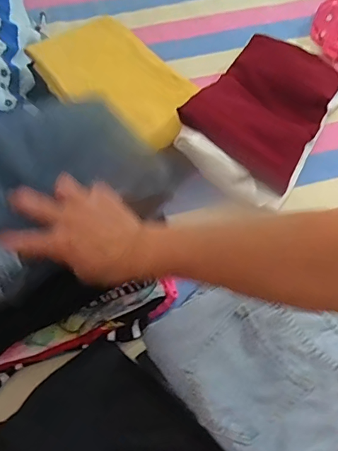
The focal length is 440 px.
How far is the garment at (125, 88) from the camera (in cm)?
71.4
